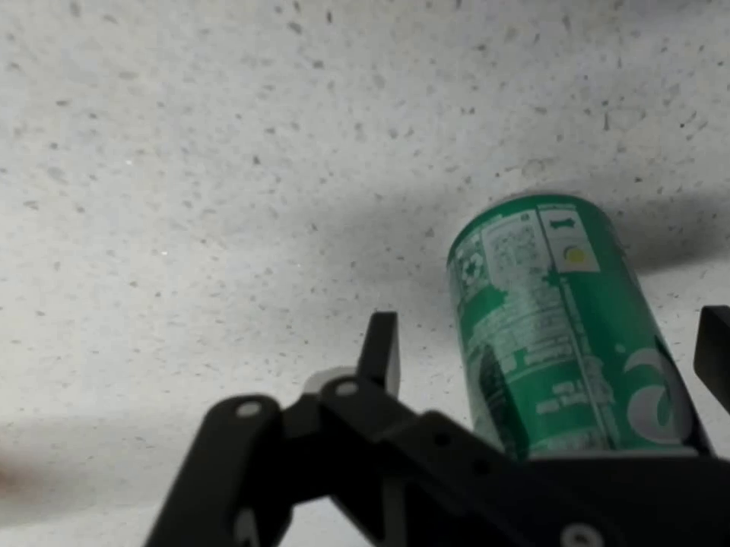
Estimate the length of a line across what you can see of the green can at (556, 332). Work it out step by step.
Actual size ~ 5.3 cm
Opposite edges: (461, 349), (652, 316)
Size in the image = sqrt((652 - 461)**2 + (349 - 316)**2) = 194 px
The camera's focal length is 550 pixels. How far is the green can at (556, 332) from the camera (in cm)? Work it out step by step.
Depth = focal length * actual size / size in the image = 550 * 5.3 / 194 = 15.0 cm
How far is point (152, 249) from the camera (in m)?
0.173
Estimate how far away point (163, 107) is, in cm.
13.9
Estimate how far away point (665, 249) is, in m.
0.203
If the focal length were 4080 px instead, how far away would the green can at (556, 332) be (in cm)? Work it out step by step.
Depth = focal length * actual size / size in the image = 4080 * 5.3 / 194 = 111.5 cm
